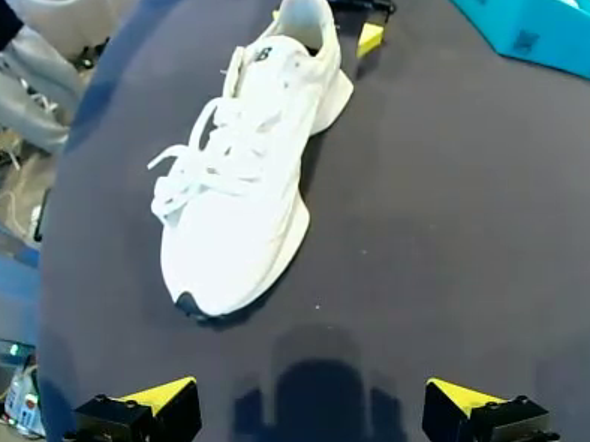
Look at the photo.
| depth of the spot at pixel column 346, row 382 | 8.4 inches |
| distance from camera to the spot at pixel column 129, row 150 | 12.8 inches |
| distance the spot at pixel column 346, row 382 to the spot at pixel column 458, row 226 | 6.6 inches |
